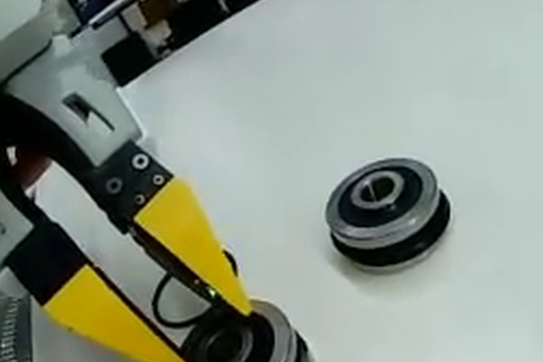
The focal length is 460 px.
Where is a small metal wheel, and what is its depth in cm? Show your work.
Pixel: (386, 211)
Endpoints: (334, 242), (441, 189)
Size in the image = √((441 - 334)² + (242 - 189)²) = 119 px
Physical size ≈ 4.1 cm
Depth = focal length · physical size / size in the image = 460 · 4.1 / 119 = 15.8 cm
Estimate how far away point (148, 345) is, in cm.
12.4
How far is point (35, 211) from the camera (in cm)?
14.1
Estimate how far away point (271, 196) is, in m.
0.226
